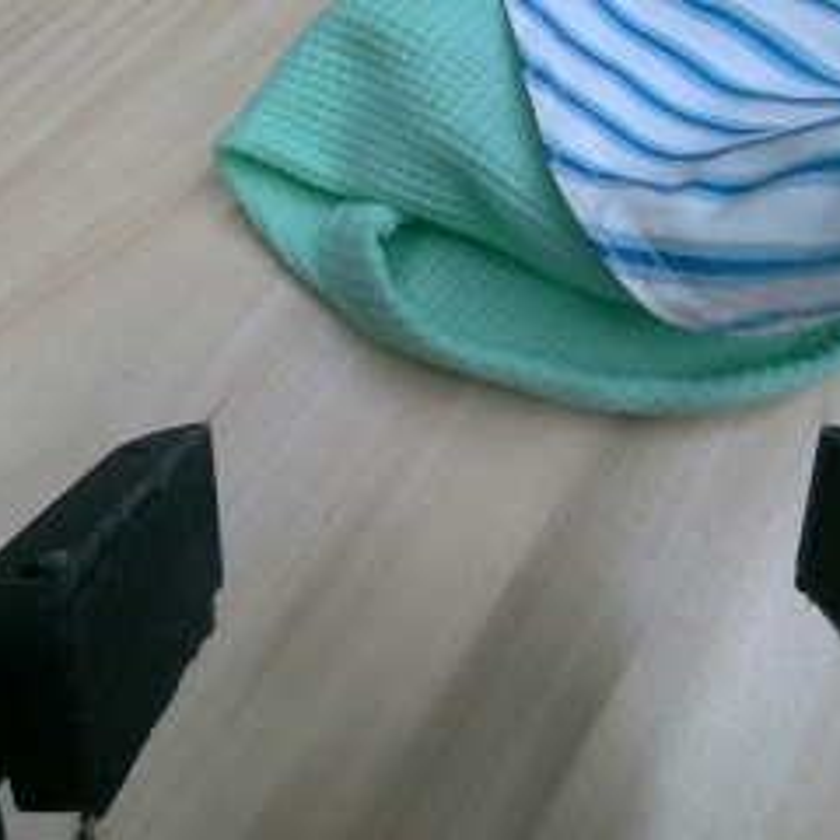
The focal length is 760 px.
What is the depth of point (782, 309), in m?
0.127
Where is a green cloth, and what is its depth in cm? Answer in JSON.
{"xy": [379, 152], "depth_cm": 14.1}
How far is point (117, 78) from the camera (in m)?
0.165
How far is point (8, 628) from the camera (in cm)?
6.2
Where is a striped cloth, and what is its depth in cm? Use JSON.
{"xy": [736, 113], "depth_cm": 13.8}
